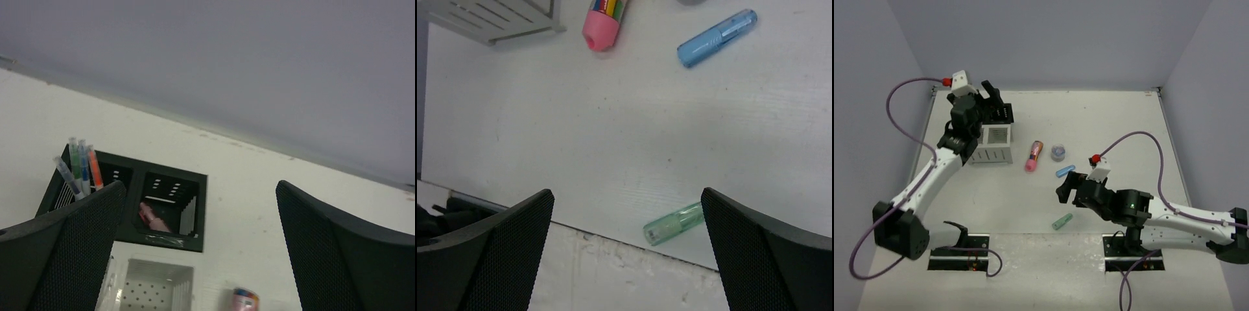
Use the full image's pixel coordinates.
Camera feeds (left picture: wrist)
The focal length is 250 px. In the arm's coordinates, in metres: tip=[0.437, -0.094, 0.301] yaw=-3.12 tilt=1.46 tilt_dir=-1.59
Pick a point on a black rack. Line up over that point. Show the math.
Black rack: at (169, 209)
Going straight down, the gripper lands at: (150, 264)
Error right in the image ≈ 0.030 m
Error up in the image ≈ 0.104 m
Image right, in the arm's axes = (cos(yaw), sin(yaw)) = (cos(-3.12), sin(-3.12)) = (-1.000, -0.022)
Image up, in the arm's axes = (-sin(yaw), cos(yaw)) = (0.022, -1.000)
Move = error right × image right + error up × image up = 0.030 × (-1.000, -0.022) + 0.104 × (0.022, -1.000) = (-0.028, -0.105) m
Target = tip + move = (0.437, -0.094) + (-0.028, -0.105) = (0.409, -0.199) m
Length of the move = √((-0.028)² + (-0.105)²) = 0.109 m
Already lined up (within 0.02 m)? 0.109 ≥ 0.02, so no
